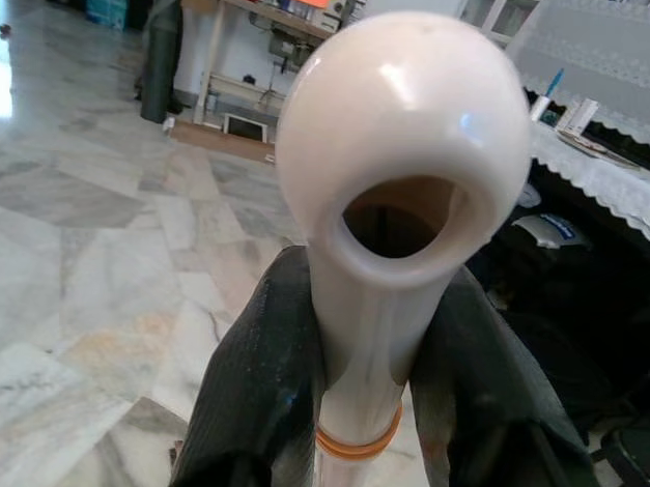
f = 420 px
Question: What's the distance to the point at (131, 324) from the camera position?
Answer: Depth: 106.0 centimetres.

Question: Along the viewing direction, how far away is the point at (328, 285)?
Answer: Roughly 6.4 centimetres from the viewpoint.

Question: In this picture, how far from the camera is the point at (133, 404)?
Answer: Depth: 90.3 centimetres.

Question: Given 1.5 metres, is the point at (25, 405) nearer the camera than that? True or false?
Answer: true

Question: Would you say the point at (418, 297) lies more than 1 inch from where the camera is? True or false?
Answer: true

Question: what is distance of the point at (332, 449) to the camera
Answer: 10.8 centimetres or so.

